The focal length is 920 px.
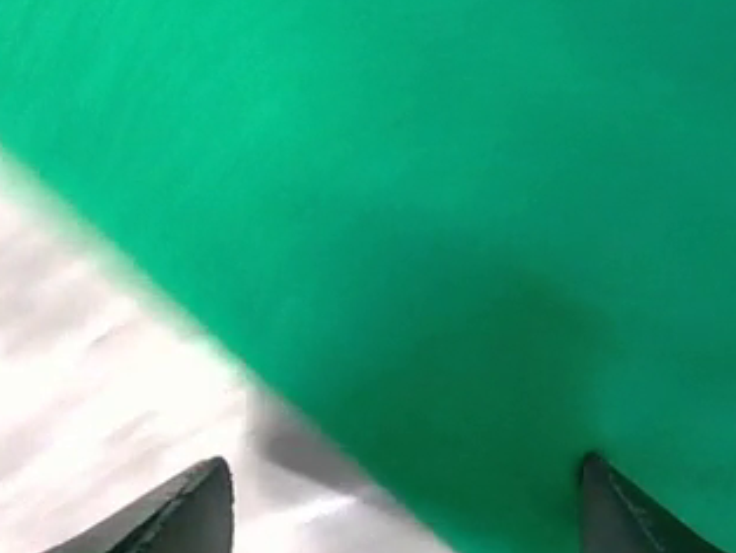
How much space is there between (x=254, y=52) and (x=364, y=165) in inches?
0.79

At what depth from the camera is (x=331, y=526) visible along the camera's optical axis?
0.547ft

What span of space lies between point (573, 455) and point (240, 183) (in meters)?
0.066

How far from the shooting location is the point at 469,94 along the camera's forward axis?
11.7 centimetres

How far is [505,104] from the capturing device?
11.7 centimetres

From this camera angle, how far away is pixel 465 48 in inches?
4.51

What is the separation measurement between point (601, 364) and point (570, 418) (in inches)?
0.46

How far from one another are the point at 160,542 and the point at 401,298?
0.049 metres

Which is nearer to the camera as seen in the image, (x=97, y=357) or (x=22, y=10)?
(x=22, y=10)

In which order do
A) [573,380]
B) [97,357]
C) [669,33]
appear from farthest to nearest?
1. [97,357]
2. [573,380]
3. [669,33]

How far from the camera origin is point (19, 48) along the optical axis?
129 mm

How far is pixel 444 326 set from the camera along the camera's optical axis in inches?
5.40

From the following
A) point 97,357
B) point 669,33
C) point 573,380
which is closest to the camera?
point 669,33

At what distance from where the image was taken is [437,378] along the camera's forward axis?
0.466 ft

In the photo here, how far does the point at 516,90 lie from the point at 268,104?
3.3cm

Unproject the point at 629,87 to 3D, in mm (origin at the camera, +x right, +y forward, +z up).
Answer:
(32, 112, 23)

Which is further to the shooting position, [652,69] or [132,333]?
[132,333]

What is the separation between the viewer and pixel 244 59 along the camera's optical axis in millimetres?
122

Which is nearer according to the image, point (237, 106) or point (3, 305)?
point (237, 106)

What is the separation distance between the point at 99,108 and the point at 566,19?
64 millimetres

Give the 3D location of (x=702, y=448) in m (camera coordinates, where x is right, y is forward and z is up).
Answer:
(0.052, 0.138, -0.027)

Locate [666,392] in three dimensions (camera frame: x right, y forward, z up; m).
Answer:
(0.045, 0.134, -0.017)

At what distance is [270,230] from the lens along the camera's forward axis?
135mm
